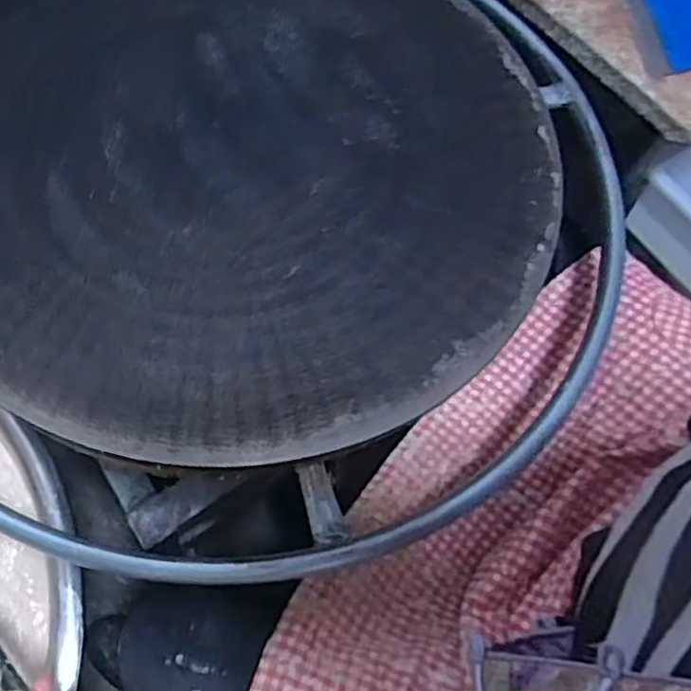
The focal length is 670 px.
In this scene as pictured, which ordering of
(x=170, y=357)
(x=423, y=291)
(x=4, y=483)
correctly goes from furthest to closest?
1. (x=4, y=483)
2. (x=423, y=291)
3. (x=170, y=357)

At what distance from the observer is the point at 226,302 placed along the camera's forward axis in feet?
1.642

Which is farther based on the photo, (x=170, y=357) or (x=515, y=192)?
(x=515, y=192)

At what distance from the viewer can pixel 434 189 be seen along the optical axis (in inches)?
22.64

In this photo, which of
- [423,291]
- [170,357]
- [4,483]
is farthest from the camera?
[4,483]

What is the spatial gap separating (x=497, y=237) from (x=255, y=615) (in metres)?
0.346

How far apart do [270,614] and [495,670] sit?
215mm

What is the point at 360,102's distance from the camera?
0.594m

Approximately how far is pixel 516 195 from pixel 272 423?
0.281 metres

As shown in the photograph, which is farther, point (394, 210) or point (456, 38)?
point (456, 38)

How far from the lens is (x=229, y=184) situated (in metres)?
0.542

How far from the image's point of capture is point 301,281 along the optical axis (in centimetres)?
52.0

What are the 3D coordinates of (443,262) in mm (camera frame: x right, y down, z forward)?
(69, -68, 550)

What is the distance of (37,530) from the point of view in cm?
45.6

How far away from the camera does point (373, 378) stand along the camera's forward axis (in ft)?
1.634

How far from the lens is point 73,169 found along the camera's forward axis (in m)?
0.523

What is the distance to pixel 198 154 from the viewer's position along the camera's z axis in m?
0.547

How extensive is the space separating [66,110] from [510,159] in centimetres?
38.5

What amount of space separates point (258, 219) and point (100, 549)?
27.5 centimetres

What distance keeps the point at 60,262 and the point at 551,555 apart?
43.1 cm

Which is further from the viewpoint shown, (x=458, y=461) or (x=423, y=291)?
(x=458, y=461)

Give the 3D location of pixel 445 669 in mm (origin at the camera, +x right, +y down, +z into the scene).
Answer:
(60, 221, 512)

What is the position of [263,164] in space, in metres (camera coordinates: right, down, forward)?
(-0.073, -0.154, 0.555)
